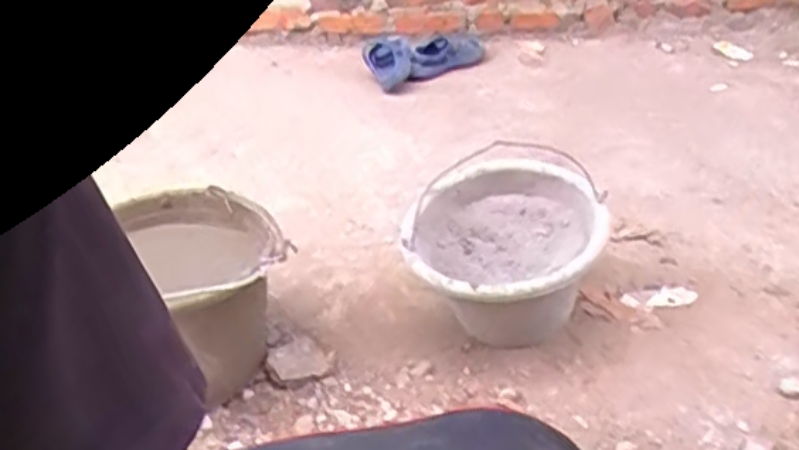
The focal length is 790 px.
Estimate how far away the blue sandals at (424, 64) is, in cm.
170.1
